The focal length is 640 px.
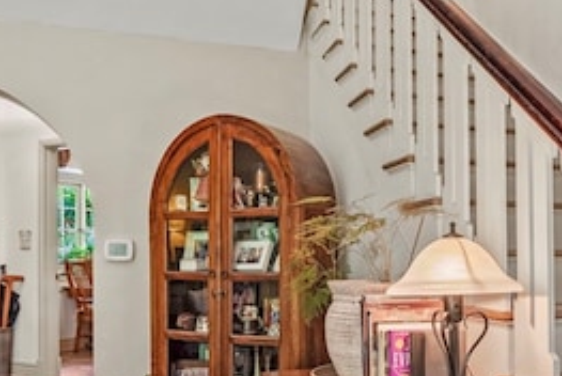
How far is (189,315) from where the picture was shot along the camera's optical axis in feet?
10.5

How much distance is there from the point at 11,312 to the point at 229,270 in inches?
132

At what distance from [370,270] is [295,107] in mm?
1376

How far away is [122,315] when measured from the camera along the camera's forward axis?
139 inches

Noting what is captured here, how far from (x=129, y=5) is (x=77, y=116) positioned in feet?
2.09

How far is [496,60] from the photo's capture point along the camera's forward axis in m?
1.73

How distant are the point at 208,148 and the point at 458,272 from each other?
6.20 feet

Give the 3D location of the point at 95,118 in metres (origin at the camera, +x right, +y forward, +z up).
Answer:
(-0.96, 3.64, 0.35)

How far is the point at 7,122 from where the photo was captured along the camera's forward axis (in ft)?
18.9

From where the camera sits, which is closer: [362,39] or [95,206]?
[362,39]

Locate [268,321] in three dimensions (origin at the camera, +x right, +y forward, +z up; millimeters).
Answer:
(-52, 3010, -635)

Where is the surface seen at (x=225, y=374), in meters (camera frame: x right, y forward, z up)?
(-0.25, 2.97, -0.88)

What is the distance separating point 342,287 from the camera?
2047mm

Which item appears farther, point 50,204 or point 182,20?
point 50,204

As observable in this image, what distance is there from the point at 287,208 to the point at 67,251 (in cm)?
580

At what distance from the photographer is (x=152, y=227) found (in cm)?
328

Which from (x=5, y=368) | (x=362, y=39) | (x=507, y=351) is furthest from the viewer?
(x=5, y=368)

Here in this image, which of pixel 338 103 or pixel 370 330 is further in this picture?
pixel 338 103

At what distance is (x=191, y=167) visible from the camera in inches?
129

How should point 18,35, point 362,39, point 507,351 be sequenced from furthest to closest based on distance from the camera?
point 18,35, point 362,39, point 507,351

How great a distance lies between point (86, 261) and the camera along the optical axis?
7744 mm

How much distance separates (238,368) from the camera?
2.99 metres

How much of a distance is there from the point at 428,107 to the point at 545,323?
3.02 ft
